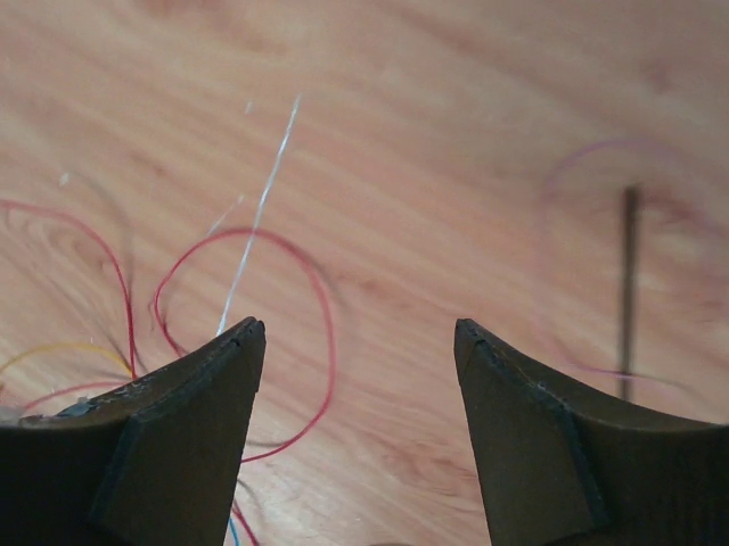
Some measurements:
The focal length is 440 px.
[request] Check whether the distance from the camera to point (x=690, y=151) exceeds 46cm.
A: Yes
B: No
[reply] B
[request] Point (x=450, y=315) is less than 40cm from camera, true?
A: No
B: Yes
[reply] B
[request] Point (x=650, y=270) — depth?
A: 54.6cm
B: 35.9cm
C: 23.7cm
D: 15.6cm
[reply] C
[request] Using depth, how far is point (x=450, y=315) from point (x=679, y=58)?
A: 28.7cm
B: 11.4cm
C: 18.1cm
D: 45.4cm
[reply] C
